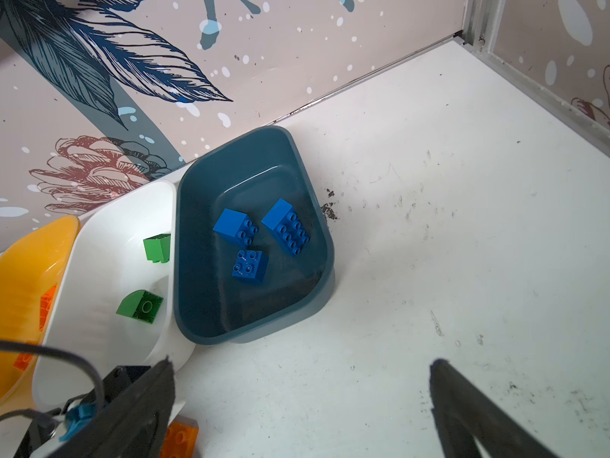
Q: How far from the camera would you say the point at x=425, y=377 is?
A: 21.7 centimeters.
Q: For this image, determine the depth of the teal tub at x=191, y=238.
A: 31.0 centimeters.
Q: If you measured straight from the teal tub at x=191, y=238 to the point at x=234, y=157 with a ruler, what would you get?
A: 12.4 centimeters.
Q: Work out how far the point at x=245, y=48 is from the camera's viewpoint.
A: 40.1 centimeters.
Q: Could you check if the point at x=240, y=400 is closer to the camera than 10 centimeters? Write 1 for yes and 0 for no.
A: 0
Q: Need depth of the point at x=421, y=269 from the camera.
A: 25.9 centimeters.
